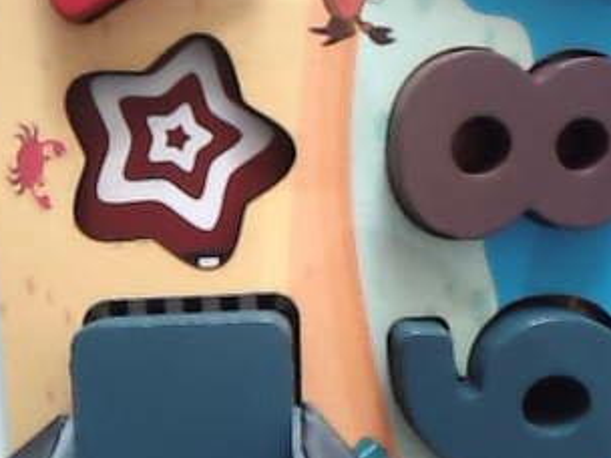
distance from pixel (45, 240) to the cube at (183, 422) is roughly 4 centimeters
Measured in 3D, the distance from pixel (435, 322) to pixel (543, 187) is 3 centimeters.
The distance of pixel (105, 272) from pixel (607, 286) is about 8 centimeters.
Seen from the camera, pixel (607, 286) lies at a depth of 15 centimeters.
